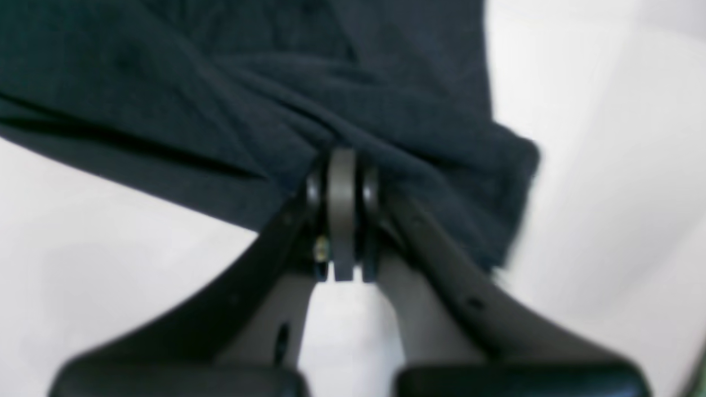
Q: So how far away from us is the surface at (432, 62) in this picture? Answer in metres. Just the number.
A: 0.150
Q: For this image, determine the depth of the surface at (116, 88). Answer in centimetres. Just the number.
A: 13.6
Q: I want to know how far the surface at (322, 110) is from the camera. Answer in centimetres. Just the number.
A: 13.9
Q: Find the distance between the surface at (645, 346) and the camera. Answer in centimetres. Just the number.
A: 18.4
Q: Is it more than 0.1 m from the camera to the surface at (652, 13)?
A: yes
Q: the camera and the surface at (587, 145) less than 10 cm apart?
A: no
